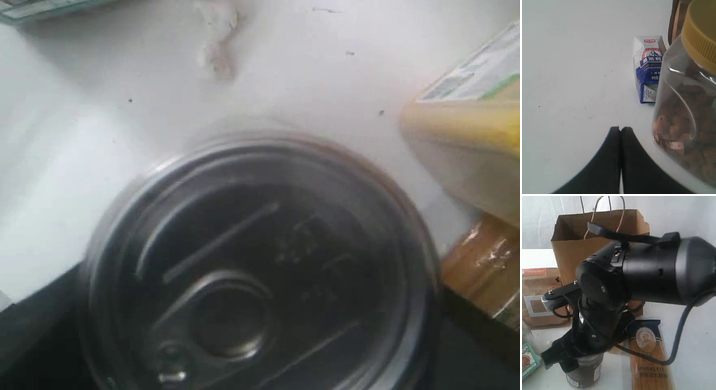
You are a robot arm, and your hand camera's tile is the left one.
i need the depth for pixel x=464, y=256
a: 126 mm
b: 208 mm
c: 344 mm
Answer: b
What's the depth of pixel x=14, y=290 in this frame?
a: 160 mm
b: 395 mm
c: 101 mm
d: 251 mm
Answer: d
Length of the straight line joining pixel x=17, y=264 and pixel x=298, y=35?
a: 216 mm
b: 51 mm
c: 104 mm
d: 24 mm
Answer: a
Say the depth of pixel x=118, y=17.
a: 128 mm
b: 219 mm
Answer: b
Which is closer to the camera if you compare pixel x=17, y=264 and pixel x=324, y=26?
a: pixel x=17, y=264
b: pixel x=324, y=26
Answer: b
